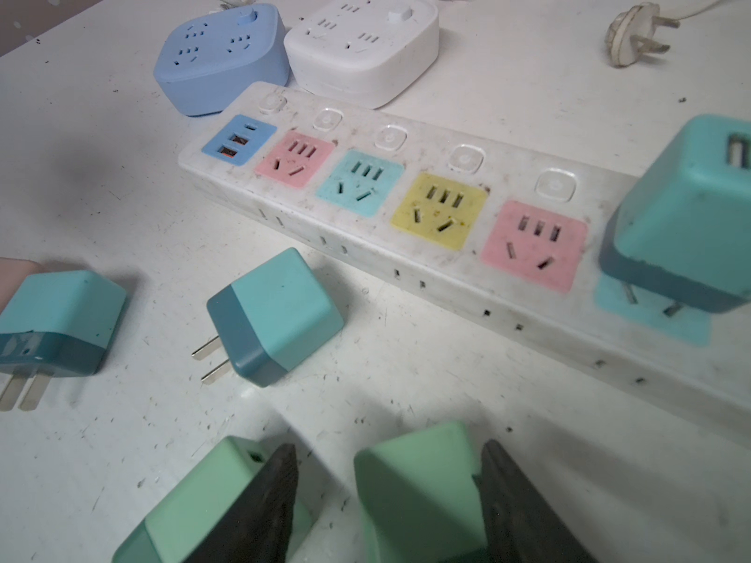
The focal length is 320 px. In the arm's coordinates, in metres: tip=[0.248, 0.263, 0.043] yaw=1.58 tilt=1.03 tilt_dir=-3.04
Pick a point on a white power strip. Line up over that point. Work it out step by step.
White power strip: at (741, 370)
Spot straight below the gripper: (387, 458)
Error right in the image: about 0.110 m
Error up in the image: about 0.020 m
Image right, in the arm's axes = (cos(yaw), sin(yaw)) = (cos(1.58), sin(1.58)) = (-0.009, 1.000)
Image up, in the arm's axes = (-sin(yaw), cos(yaw)) = (-1.000, -0.009)
Move = error right * image right + error up * image up = 0.110 * (-0.009, 1.000) + 0.020 * (-1.000, -0.009) = (-0.021, 0.110) m
Goal = tip + move = (0.248, 0.263) + (-0.021, 0.110) = (0.227, 0.373) m
Length of the move = sqrt((-0.021)^2 + 0.110^2) = 0.112 m
Lined up to begin with (within 0.02 m)? 0.112 >= 0.02, so no
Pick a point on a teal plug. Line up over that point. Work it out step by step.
Teal plug: at (725, 221)
Spot straight below the gripper: (387, 458)
Error right in the image: about 0.095 m
Error up in the image: about 0.047 m
Image right, in the arm's axes = (cos(yaw), sin(yaw)) = (cos(1.58), sin(1.58)) = (-0.009, 1.000)
Image up, in the arm's axes = (-sin(yaw), cos(yaw)) = (-1.000, -0.009)
Move = error right * image right + error up * image up = 0.095 * (-0.009, 1.000) + 0.047 * (-1.000, -0.009) = (-0.048, 0.095) m
Goal = tip + move = (0.248, 0.263) + (-0.048, 0.095) = (0.200, 0.358) m
Length of the move = sqrt((-0.048)^2 + 0.095^2) = 0.106 m
Lined up to begin with (within 0.02 m)? 0.106 >= 0.02, so no
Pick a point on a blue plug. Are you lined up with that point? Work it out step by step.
Blue plug: at (225, 51)
Spot straight below the gripper: (387, 458)
Error right in the image: about -0.120 m
Error up in the image: about 0.253 m
Image right, in the arm's axes = (cos(yaw), sin(yaw)) = (cos(1.58), sin(1.58)) = (-0.009, 1.000)
Image up, in the arm's axes = (-sin(yaw), cos(yaw)) = (-1.000, -0.009)
Move = error right * image right + error up * image up = -0.120 * (-0.009, 1.000) + 0.253 * (-1.000, -0.009) = (-0.252, -0.122) m
Goal = tip + move = (0.248, 0.263) + (-0.252, -0.122) = (-0.004, 0.141) m
Length of the move = sqrt((-0.252)^2 + (-0.122)^2) = 0.280 m
Lined up (within 0.02 m)? 0.280 >= 0.02, so no
